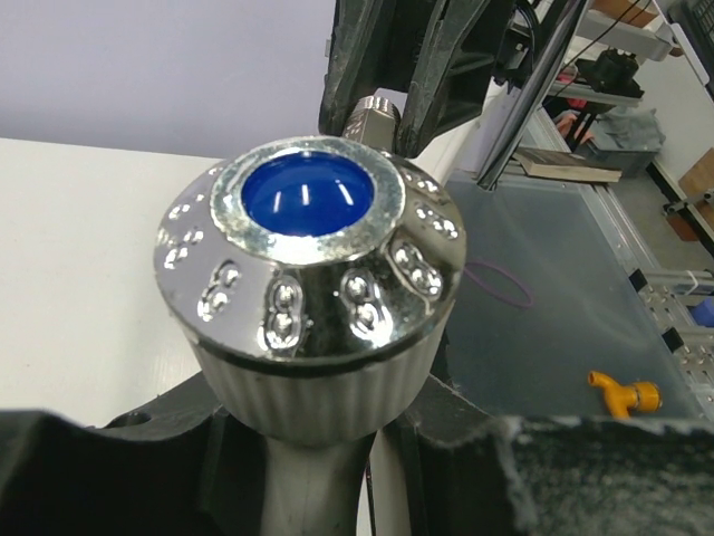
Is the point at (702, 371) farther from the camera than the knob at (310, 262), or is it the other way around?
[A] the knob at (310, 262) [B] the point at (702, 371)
[B] the point at (702, 371)
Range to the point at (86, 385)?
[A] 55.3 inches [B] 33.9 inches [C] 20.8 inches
[C] 20.8 inches
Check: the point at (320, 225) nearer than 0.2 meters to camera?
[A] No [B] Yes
[B] Yes
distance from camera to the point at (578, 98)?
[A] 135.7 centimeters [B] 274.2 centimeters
[A] 135.7 centimeters
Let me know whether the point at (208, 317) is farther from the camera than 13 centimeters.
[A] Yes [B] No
[B] No
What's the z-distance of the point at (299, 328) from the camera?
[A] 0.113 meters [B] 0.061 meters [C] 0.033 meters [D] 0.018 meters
[B] 0.061 meters
